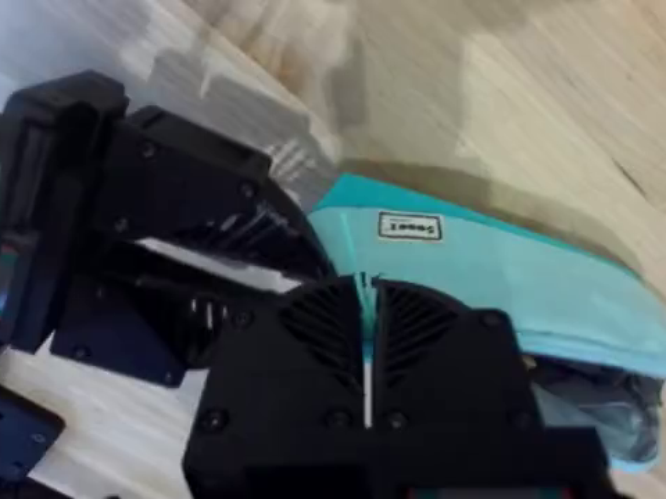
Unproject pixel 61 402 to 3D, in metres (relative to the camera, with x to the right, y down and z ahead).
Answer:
(-0.190, 0.108, 0.370)

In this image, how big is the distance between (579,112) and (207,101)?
0.658 ft

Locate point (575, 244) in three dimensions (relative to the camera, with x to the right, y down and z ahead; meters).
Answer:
(0.147, -0.003, 0.301)

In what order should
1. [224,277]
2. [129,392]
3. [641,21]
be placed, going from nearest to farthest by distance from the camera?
[224,277] < [641,21] < [129,392]

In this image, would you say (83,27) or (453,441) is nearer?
(453,441)

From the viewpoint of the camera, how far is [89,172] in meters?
0.17

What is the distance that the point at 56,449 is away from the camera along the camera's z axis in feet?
1.28

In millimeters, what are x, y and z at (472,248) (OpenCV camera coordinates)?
(62, 0, 221)

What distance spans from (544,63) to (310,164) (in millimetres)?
136

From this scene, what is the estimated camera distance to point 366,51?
0.26 metres

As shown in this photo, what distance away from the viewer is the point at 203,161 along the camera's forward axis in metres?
0.17

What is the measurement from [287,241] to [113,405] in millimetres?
248

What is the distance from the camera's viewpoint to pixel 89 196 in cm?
17.4

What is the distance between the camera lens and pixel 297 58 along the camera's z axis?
262mm

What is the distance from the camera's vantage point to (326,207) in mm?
231

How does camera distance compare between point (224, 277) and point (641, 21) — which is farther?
point (641, 21)

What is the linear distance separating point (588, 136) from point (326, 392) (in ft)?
0.74

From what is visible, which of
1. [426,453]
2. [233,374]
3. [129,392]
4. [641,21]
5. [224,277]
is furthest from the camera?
[129,392]

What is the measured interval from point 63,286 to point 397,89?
18.2 centimetres

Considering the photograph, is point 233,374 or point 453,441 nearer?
point 453,441

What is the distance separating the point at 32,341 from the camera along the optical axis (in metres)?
0.18

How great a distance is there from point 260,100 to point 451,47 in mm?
104

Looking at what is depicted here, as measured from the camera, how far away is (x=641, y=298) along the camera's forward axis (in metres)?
0.24
